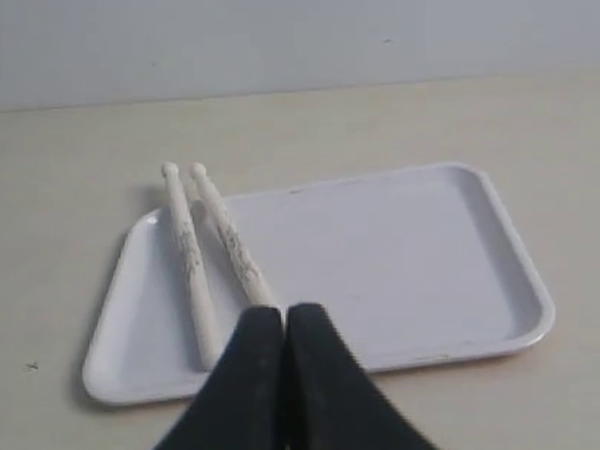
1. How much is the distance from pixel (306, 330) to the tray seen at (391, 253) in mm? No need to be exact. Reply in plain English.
Somewhere around 362 millimetres.
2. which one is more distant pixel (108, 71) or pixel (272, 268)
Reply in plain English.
Pixel (108, 71), I'd say.
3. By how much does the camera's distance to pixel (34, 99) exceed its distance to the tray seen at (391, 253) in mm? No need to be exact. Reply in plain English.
I'd say 326 millimetres.
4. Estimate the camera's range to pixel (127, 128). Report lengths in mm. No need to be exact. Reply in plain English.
Close to 712 millimetres.
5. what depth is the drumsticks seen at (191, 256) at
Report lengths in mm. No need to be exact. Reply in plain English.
The camera is 484 millimetres from the drumsticks seen at (191, 256).
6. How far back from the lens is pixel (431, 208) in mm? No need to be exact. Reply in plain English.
498 millimetres.
